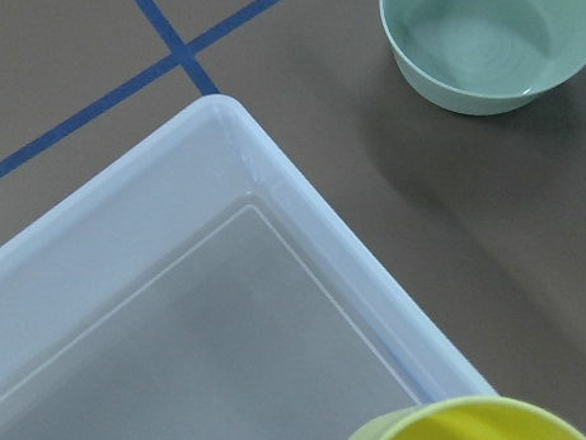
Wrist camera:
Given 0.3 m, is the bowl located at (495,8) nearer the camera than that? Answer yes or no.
no
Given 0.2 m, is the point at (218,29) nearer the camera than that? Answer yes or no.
no
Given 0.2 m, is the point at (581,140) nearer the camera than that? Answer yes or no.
no
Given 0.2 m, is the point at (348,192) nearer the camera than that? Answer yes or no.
no
